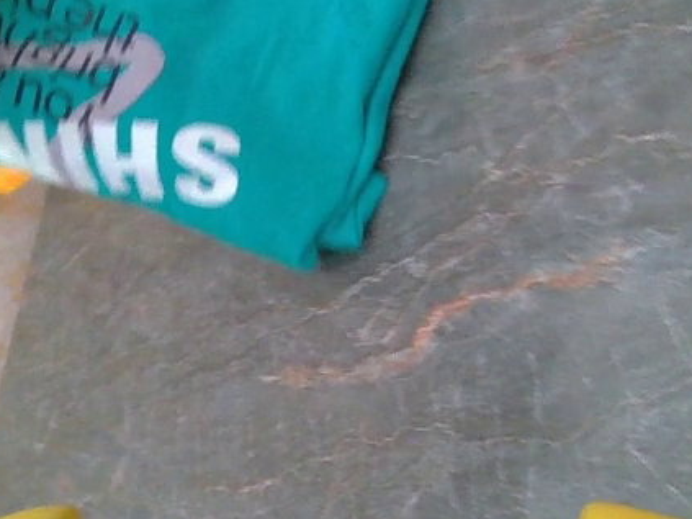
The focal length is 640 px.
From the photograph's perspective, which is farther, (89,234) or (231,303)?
(89,234)

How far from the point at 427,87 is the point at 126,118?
0.127 m

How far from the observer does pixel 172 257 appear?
397 millimetres

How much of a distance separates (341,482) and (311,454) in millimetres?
21

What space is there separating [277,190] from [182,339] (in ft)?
0.461

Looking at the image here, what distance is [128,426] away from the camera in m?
0.388

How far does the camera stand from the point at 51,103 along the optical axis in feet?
0.859

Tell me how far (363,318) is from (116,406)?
0.213 metres

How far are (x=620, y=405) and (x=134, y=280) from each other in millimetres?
322

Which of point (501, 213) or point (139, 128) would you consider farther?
point (139, 128)

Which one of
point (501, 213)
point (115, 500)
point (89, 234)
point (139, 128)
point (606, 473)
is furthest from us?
point (89, 234)

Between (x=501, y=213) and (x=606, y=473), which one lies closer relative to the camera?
(x=606, y=473)

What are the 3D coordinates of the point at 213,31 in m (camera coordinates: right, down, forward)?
(-0.056, -0.096, 0.274)

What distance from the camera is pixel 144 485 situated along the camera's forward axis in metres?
0.360

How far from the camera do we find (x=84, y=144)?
0.861 ft

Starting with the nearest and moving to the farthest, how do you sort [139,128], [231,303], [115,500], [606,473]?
[606,473] < [139,128] < [231,303] < [115,500]

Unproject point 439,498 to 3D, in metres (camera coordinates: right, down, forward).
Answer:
(0.034, 0.087, 0.229)

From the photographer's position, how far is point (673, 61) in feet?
0.689

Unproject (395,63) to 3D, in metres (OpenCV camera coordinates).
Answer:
(0.021, -0.084, 0.282)

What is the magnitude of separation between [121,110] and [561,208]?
0.176m

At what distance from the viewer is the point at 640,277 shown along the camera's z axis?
0.200 metres

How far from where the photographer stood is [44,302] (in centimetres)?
52.3

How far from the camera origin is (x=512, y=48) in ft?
0.836
